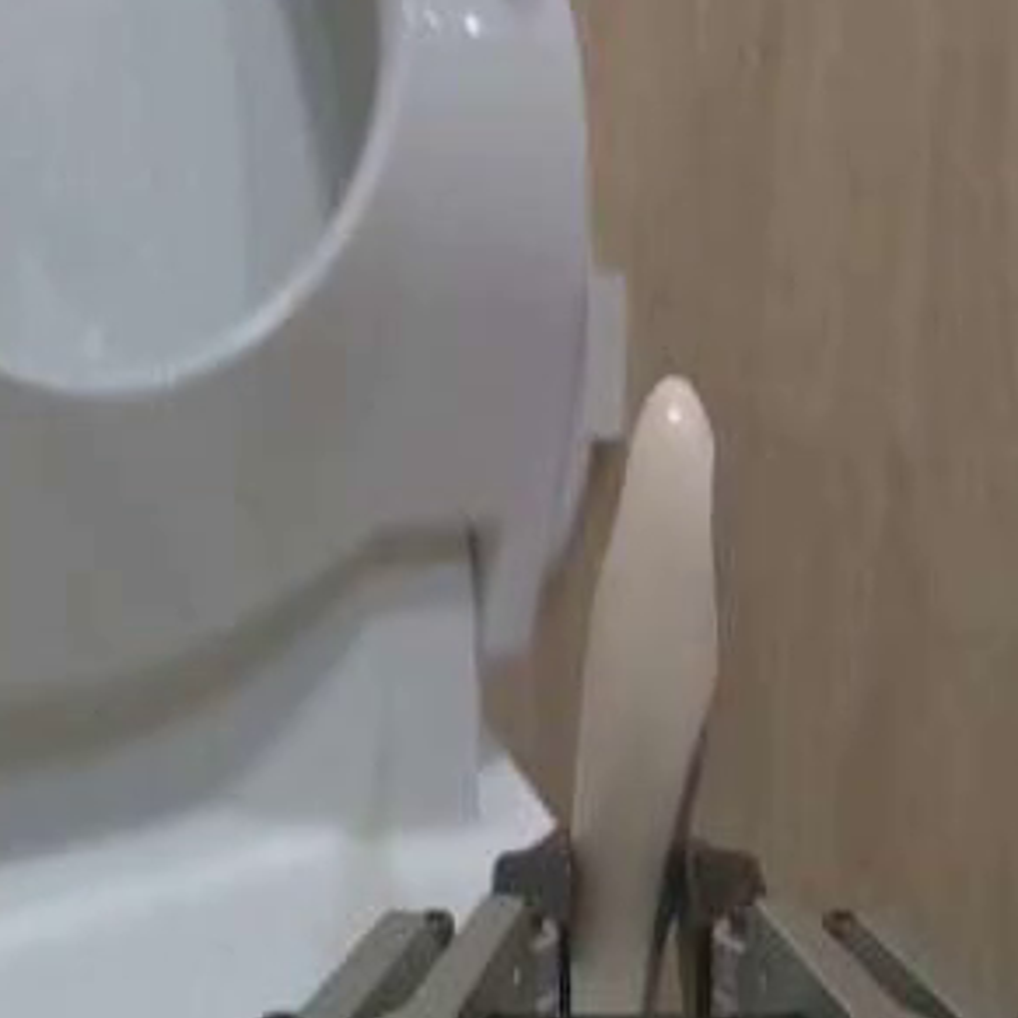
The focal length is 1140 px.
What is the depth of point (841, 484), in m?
0.725
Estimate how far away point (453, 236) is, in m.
0.372
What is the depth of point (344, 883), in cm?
37.6
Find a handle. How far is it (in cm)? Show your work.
Location: (648, 620)
Opposite edges: (582, 689), (710, 706)
Size in the image = sqrt((710 - 582)**2 + (706 - 689)**2) = 129 px
Physical size ~ 2.0 cm
Depth = focal length * physical size / size in the image = 1140 * 2.0 / 129 = 17.7 cm
